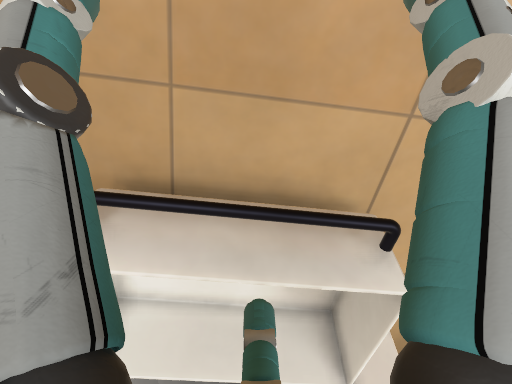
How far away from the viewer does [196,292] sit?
0.67m

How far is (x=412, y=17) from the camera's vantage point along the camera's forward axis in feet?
0.27

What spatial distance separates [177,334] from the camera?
0.62 m

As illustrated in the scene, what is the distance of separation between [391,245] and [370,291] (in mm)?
70

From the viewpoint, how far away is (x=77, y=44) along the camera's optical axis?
0.07 meters

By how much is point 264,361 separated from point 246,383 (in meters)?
0.01

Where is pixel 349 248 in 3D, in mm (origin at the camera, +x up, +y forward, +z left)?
(-82, 480, -135)

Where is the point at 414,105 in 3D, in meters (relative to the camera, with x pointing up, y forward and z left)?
(0.129, 0.496, -0.237)

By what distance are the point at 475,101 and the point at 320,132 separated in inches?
18.83

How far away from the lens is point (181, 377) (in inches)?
22.25

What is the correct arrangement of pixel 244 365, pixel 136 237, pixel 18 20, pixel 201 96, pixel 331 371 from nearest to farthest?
pixel 18 20, pixel 244 365, pixel 136 237, pixel 201 96, pixel 331 371

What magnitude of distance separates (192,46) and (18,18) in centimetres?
40.9

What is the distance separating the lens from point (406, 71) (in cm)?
46.6

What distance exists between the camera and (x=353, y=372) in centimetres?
57.4

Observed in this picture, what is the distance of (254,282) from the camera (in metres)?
0.41

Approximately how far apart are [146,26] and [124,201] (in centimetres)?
22.6

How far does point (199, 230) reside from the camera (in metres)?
0.47

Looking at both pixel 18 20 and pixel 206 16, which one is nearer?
pixel 18 20

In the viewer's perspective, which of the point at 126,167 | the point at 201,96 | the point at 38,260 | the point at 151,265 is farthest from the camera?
the point at 126,167

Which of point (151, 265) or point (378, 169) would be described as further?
point (378, 169)

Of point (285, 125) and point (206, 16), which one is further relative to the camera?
point (285, 125)

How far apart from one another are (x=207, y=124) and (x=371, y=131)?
0.26 metres

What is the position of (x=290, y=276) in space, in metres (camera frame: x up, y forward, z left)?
(-0.108, 0.424, -0.044)
